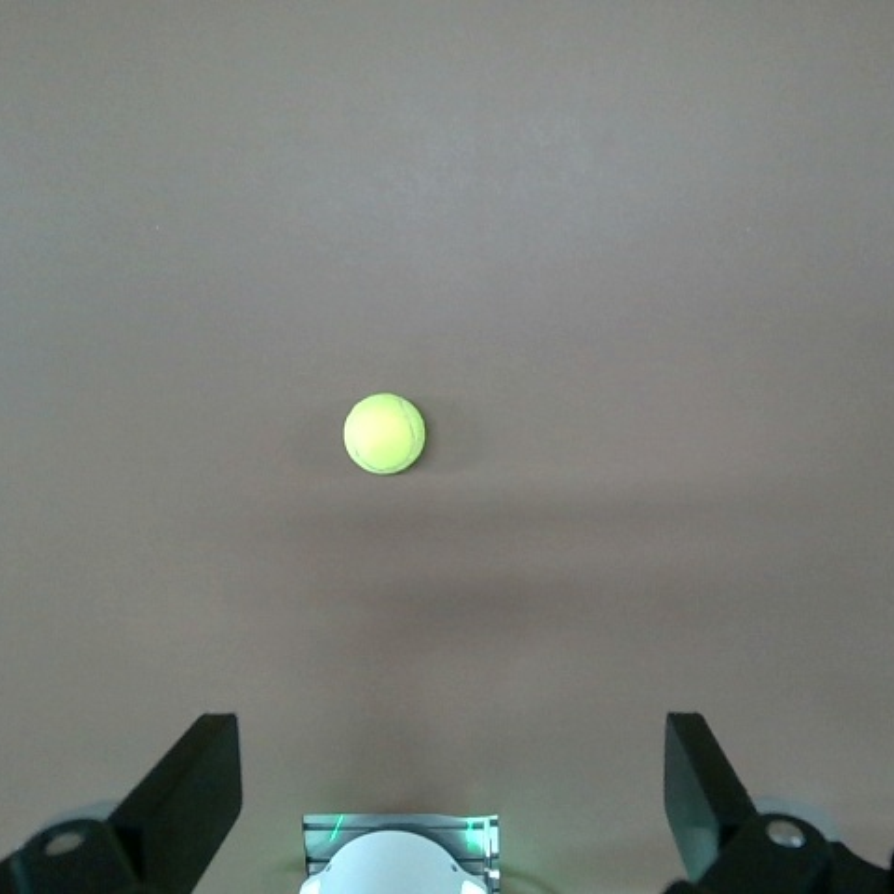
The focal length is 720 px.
- Approach-axis distance from fingertips to the tennis ball, please.
- 424 mm.
- What direction, left or right, puts the gripper in line with the tennis ball?
- Left.
